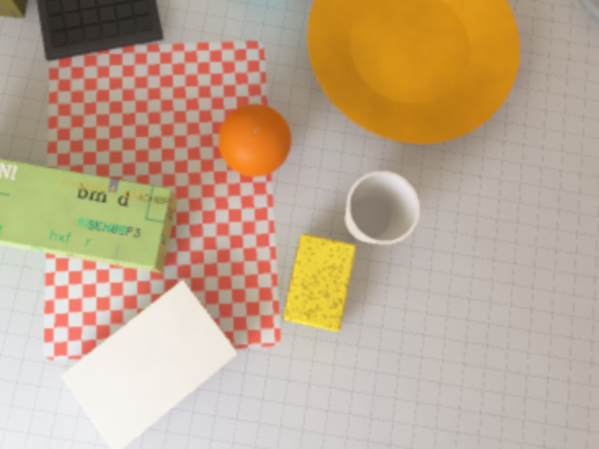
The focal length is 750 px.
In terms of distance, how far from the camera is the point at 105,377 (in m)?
0.736

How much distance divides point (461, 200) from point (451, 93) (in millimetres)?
120

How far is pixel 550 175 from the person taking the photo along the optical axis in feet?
2.766

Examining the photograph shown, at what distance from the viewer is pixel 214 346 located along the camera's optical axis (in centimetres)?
74.8

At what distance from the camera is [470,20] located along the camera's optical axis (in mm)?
851

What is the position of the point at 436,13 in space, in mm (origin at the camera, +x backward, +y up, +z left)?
(-852, 243, -159)

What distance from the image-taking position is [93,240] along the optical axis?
715mm

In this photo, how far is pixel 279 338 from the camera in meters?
0.796

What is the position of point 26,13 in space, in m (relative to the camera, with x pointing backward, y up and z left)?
(-0.816, 0.236, 0.307)

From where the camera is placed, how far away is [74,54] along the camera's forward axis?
2.647ft

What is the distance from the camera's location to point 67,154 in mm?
800

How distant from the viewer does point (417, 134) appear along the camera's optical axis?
32.08 inches

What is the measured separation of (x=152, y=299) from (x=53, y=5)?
0.339 m

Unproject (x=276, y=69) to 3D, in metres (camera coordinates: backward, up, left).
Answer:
(-0.832, 0.174, 0.026)
